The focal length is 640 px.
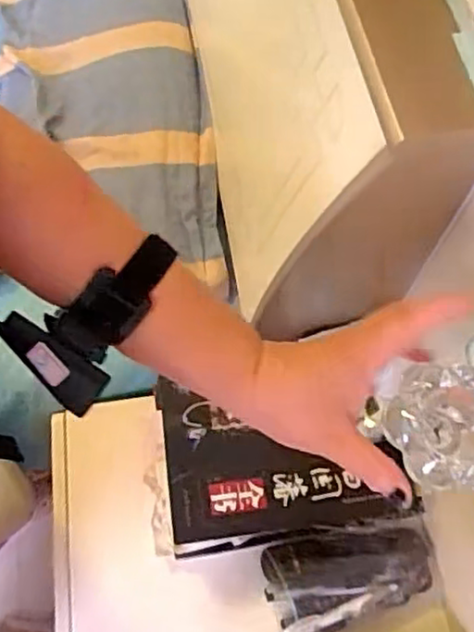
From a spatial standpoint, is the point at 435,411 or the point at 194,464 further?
the point at 194,464

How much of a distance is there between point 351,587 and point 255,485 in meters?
0.146

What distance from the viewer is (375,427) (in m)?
0.377

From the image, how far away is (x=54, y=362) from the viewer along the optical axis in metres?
0.365

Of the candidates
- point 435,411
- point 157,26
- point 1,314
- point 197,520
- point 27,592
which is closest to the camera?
point 435,411

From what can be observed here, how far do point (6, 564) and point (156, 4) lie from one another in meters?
0.967

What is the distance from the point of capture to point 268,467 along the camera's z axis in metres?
0.715

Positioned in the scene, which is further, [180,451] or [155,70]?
[155,70]

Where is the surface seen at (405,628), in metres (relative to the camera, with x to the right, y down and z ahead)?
(0.176, 0.324, 0.735)

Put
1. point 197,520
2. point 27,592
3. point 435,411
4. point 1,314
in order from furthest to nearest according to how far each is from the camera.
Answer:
1. point 27,592
2. point 1,314
3. point 197,520
4. point 435,411

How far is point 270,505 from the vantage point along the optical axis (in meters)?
0.699

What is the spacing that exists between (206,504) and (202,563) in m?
0.107

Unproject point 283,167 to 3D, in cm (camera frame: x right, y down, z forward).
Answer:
(4.7, -15.3, 63.7)

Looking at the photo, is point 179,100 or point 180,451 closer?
point 180,451

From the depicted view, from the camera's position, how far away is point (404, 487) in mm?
371

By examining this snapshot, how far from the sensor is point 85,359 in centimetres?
37.3

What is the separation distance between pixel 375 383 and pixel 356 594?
433mm

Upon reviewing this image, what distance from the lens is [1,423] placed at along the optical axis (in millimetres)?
845

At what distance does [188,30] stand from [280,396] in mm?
733

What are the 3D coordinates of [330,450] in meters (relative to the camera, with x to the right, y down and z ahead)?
(0.051, 0.073, 0.375)

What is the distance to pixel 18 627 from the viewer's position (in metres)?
1.109

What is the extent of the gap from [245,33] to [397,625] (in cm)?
78.7

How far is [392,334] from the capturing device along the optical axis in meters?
0.377
